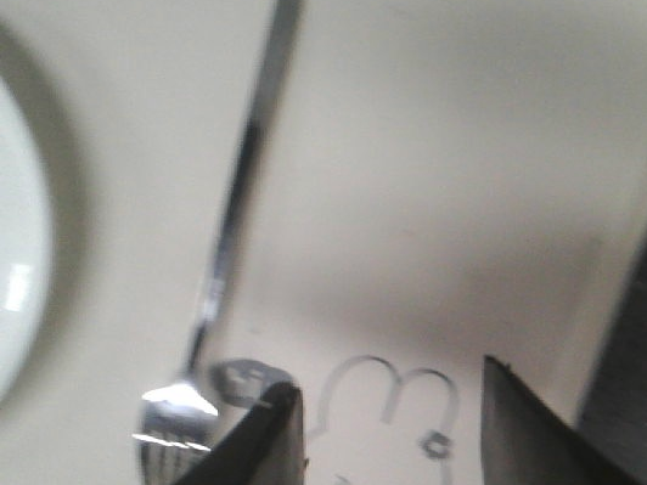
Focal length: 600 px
I need to know which of the plate at pixel 26,218 and the fork is closer to the gripper fingertips. The fork.
